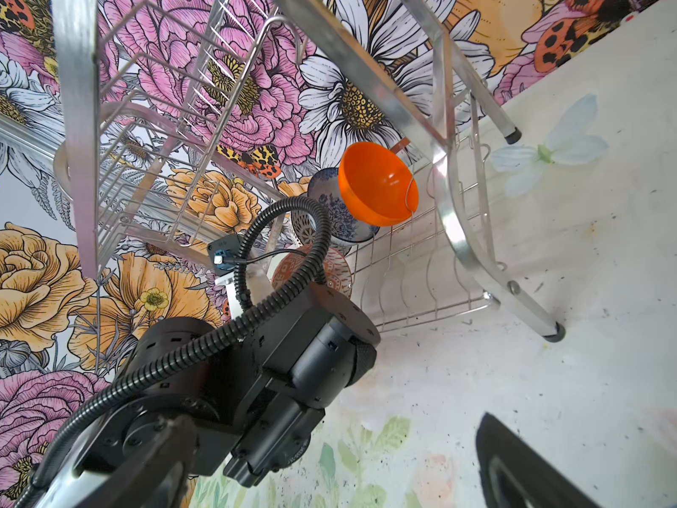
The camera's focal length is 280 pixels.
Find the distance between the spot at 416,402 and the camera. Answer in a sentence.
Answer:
As far as I can tell, the spot at 416,402 is 30.1cm from the camera.
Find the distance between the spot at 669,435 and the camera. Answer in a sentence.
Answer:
As far as I can tell, the spot at 669,435 is 16.5cm from the camera.
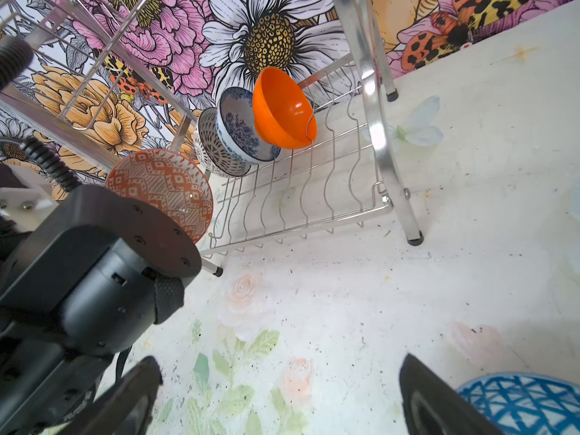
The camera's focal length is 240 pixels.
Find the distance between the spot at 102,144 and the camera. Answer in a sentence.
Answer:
As far as I can tell, the spot at 102,144 is 71.1cm from the camera.
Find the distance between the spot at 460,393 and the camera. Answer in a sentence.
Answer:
As far as I can tell, the spot at 460,393 is 16.0cm from the camera.
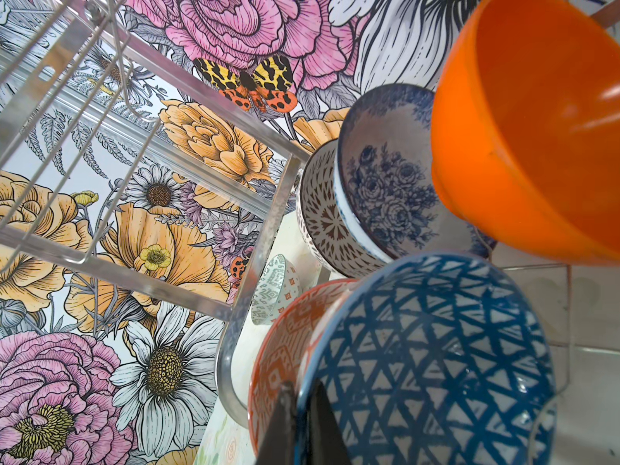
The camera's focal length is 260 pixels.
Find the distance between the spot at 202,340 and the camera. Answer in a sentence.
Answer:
As far as I can tell, the spot at 202,340 is 64.5cm from the camera.
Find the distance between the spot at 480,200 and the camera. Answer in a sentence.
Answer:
As far as I can tell, the spot at 480,200 is 9.9cm from the camera.
